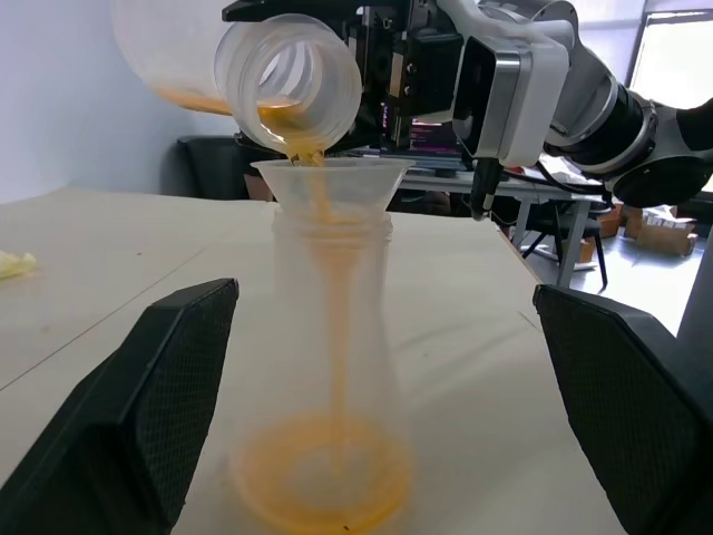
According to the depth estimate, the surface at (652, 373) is 62 mm from the camera.
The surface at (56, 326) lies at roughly 323 mm from the camera.
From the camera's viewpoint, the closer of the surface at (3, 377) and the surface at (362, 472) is the surface at (362, 472).
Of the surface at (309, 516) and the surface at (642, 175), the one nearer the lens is the surface at (309, 516).
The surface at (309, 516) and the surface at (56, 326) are 257 mm apart.
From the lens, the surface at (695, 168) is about 300 mm away.
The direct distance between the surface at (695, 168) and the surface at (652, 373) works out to 316 mm.
